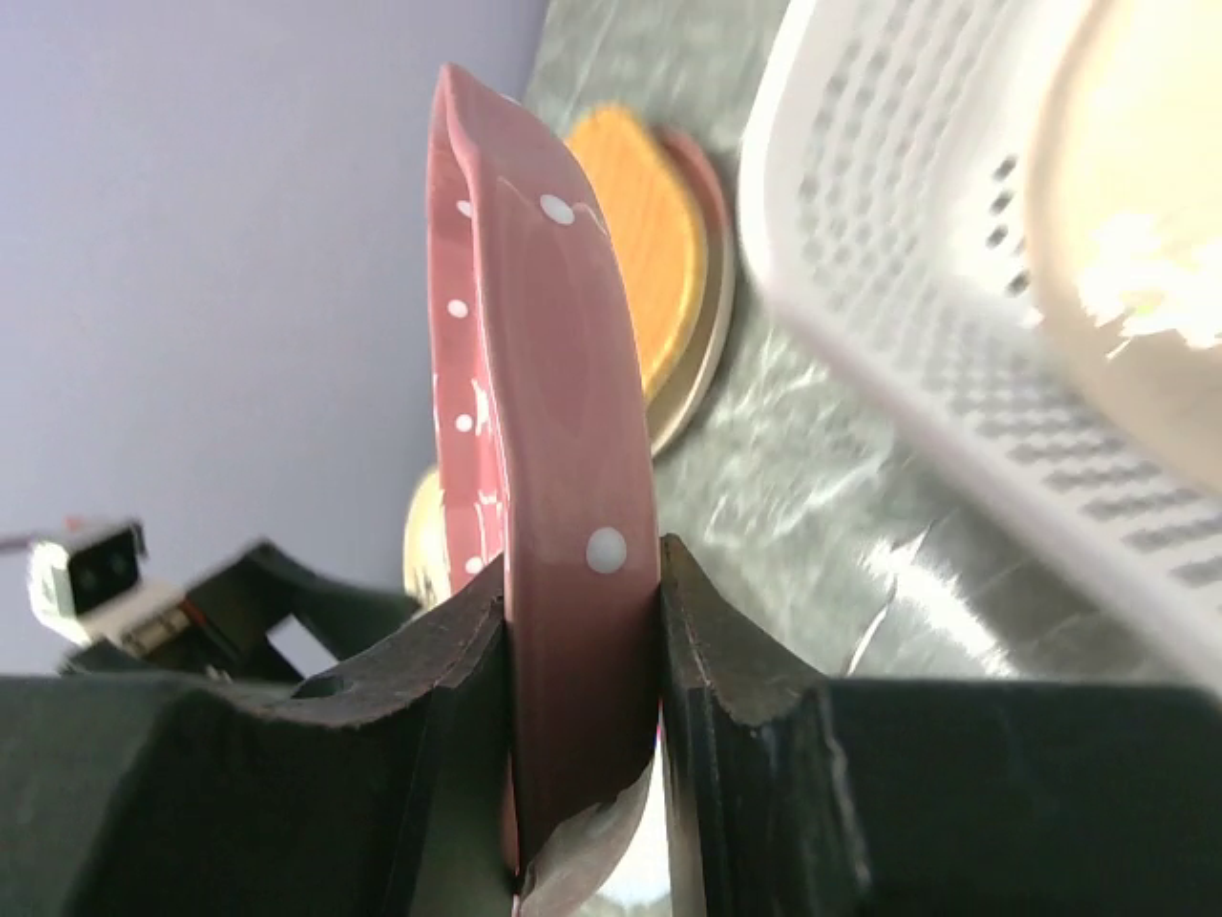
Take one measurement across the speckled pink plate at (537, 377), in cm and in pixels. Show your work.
Real size ≈ 12.5 cm
Edges: (514, 104), (578, 848)
Size in pixels = sqrt((578 - 514)^2 + (848 - 104)^2) = 747 px
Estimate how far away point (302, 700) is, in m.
0.067
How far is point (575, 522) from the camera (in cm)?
10.4
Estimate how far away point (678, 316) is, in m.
0.379
